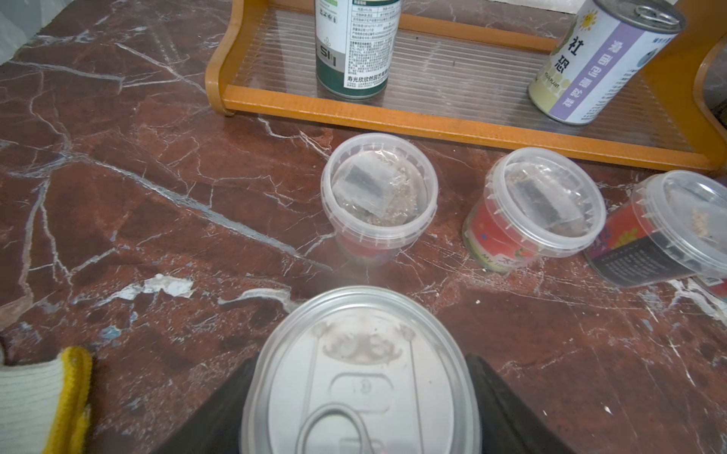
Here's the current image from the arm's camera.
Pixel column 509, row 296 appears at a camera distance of 19.3 cm.
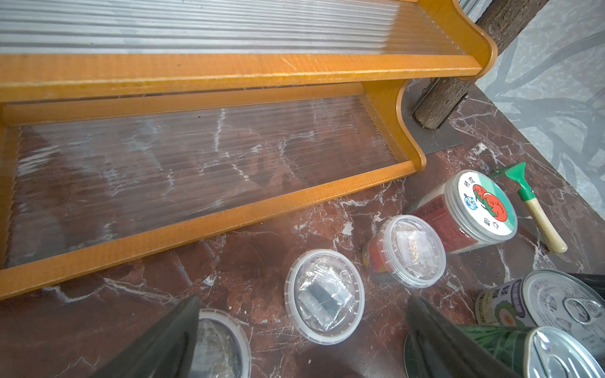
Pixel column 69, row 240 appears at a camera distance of 20.0 cm.
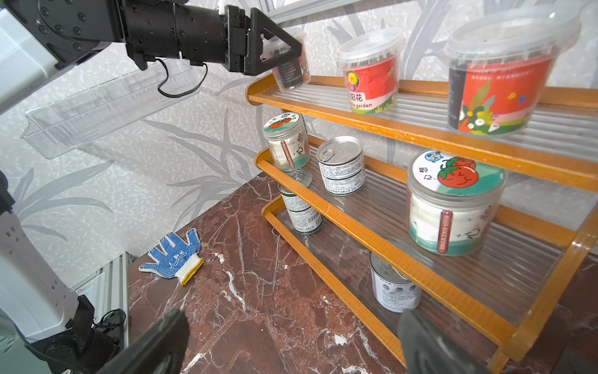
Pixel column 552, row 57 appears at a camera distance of 14.4 cm.
